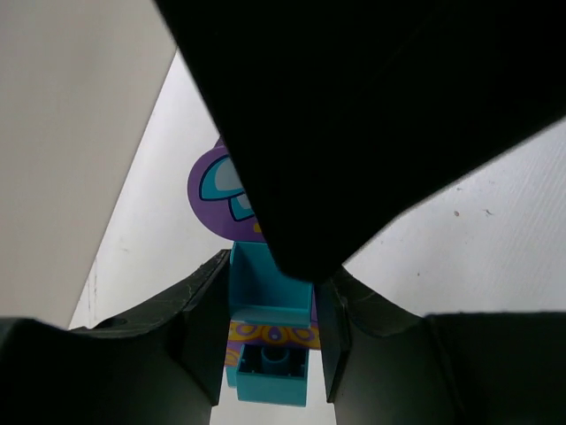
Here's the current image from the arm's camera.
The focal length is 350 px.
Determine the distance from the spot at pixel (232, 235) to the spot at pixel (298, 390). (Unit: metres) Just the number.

0.074

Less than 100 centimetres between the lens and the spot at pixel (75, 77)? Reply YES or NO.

YES

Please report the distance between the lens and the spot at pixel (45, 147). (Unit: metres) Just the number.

0.464

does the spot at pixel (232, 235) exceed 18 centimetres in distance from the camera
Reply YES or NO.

NO

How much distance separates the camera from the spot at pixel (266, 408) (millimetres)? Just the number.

405

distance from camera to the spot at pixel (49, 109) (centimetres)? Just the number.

44.9

